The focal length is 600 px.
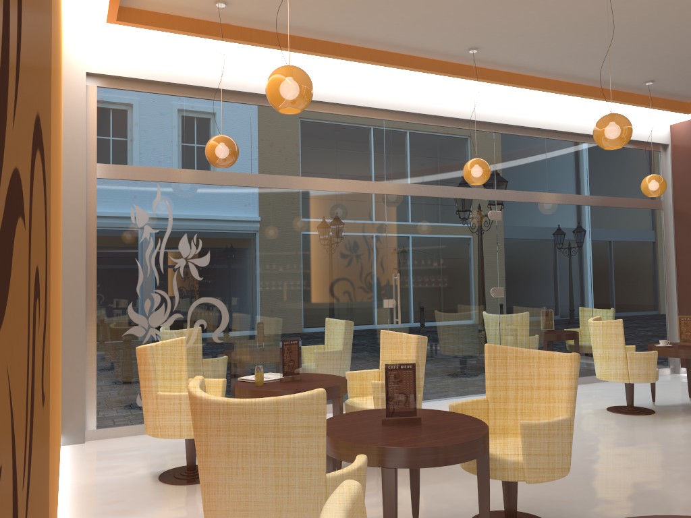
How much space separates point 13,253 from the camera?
0.61 m

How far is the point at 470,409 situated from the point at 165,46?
4.64m

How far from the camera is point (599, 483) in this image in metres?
4.16

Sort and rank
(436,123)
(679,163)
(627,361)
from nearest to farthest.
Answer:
(627,361)
(436,123)
(679,163)

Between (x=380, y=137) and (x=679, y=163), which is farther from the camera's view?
(x=679, y=163)

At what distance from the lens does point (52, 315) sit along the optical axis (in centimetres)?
223

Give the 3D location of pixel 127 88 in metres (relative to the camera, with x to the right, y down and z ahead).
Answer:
(-2.17, -1.69, 5.94)

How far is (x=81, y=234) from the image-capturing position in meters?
5.62

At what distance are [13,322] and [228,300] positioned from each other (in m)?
5.74

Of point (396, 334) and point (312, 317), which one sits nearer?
point (396, 334)

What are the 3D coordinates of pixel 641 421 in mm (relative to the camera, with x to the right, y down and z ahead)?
(2976, 1632, 6019)

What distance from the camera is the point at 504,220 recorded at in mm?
7853

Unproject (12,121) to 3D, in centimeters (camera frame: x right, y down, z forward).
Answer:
(-33, -14, 59)

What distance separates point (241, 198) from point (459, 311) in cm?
306

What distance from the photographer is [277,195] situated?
258 inches

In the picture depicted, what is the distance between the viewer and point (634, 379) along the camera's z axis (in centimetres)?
621

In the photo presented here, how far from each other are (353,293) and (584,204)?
150 inches

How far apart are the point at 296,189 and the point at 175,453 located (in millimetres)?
3013

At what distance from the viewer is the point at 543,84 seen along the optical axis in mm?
7563

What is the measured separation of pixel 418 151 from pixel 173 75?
298 centimetres

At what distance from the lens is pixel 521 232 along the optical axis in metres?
7.97

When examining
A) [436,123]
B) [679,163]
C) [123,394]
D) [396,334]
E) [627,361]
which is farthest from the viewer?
[679,163]

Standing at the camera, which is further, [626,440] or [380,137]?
[380,137]
